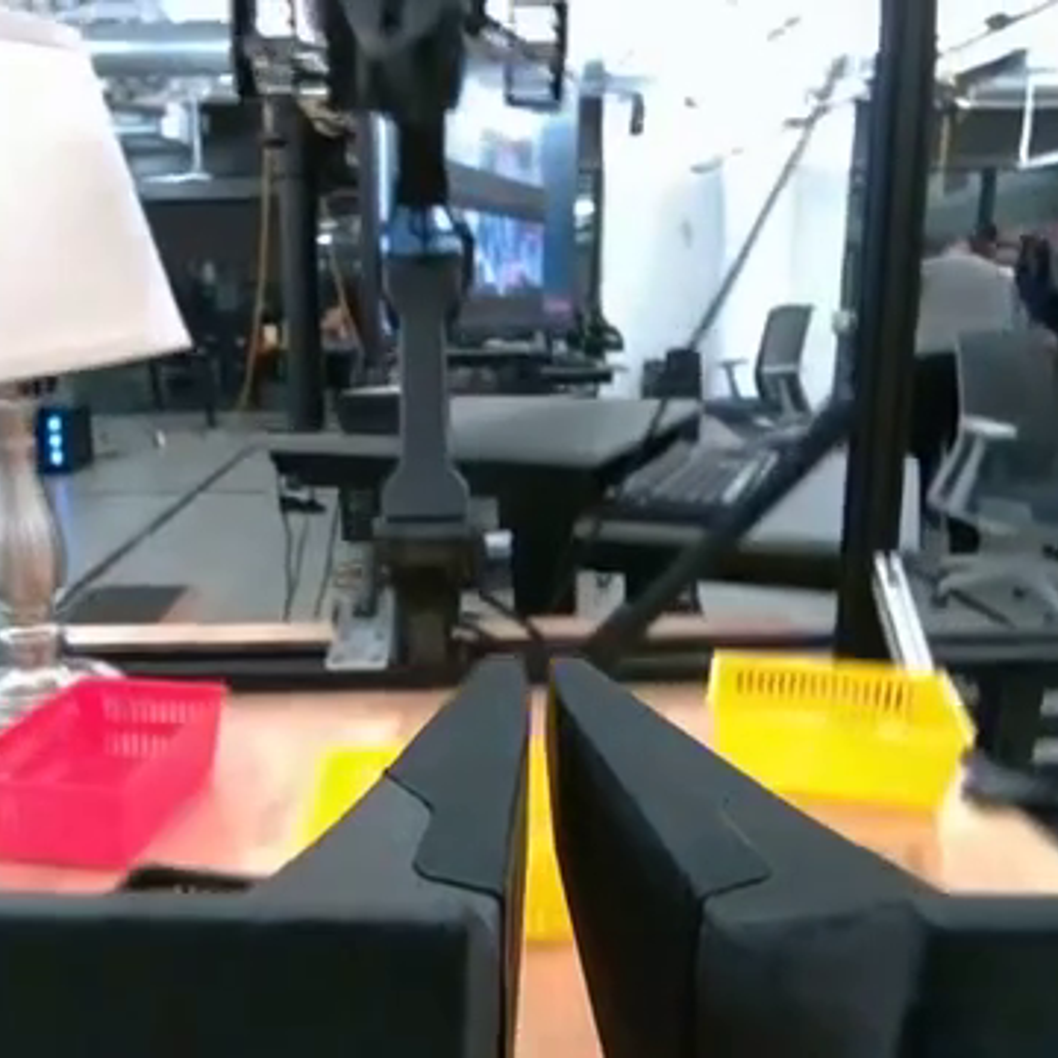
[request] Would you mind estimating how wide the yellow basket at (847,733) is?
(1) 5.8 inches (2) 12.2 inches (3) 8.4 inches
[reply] 1
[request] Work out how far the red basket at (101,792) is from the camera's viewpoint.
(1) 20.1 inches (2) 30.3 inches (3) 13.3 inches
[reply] 1
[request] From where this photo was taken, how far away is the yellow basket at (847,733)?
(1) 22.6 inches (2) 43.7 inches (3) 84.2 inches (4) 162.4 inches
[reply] 1
